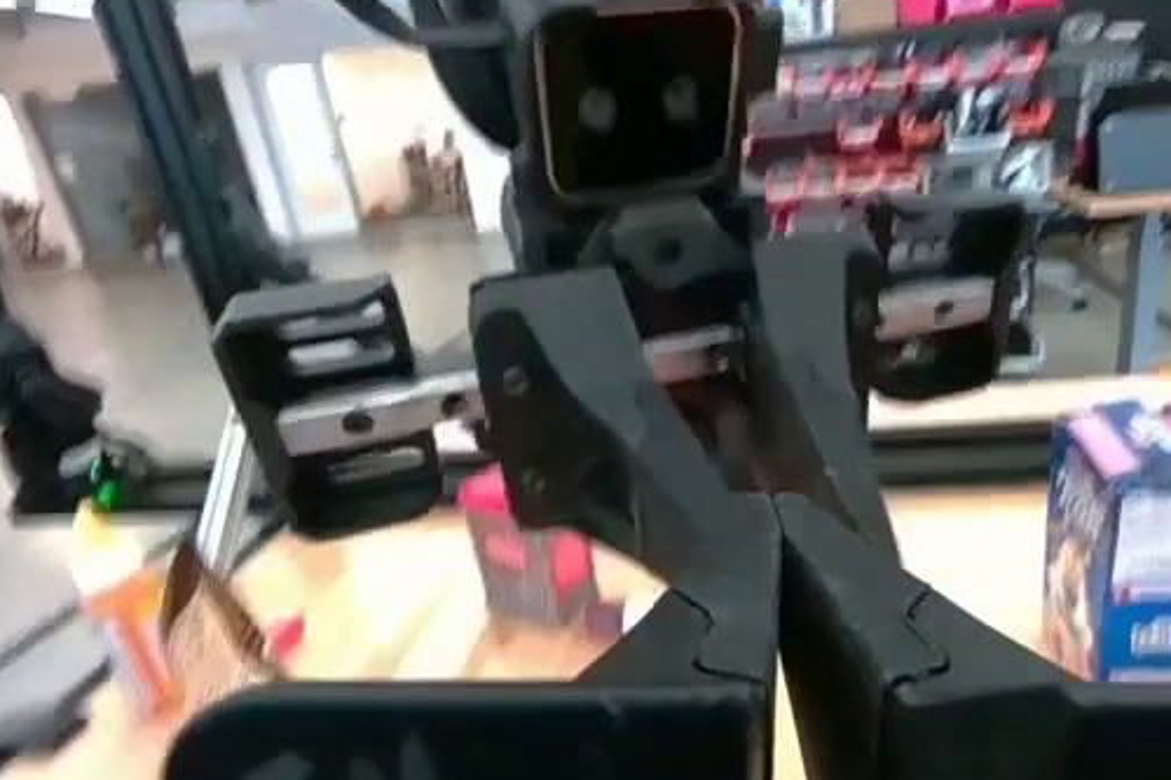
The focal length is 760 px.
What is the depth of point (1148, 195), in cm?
185.2
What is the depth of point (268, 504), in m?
0.61
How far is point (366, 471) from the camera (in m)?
0.18
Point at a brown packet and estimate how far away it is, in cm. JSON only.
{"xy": [218, 661], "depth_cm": 33.3}
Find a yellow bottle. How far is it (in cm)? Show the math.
Position in the image: (120, 586)
Edges: (80, 506), (173, 703)
Apparent size = √((173 - 80)² + (703 - 506)²) = 218 px
Real size ≈ 11.9 cm
Depth = focal length × real size / apparent size = 760 × 11.9 / 218 = 41.5 cm
